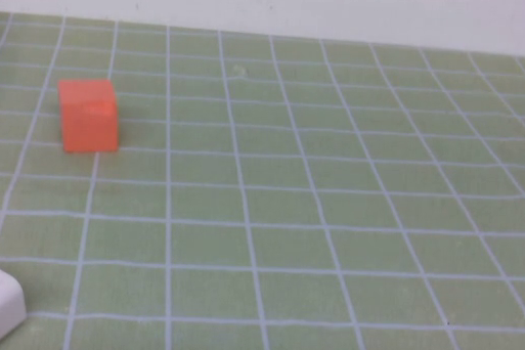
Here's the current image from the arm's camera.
Query: Tell me how far into the scene the orange cube located at x=87, y=100 sits, measured from the camera. Tell me briefly.
Result: 0.414 m.
Query: Could you tell me the width of the orange cube located at x=87, y=100? Tell me briefly.
Result: About 0.037 m across.
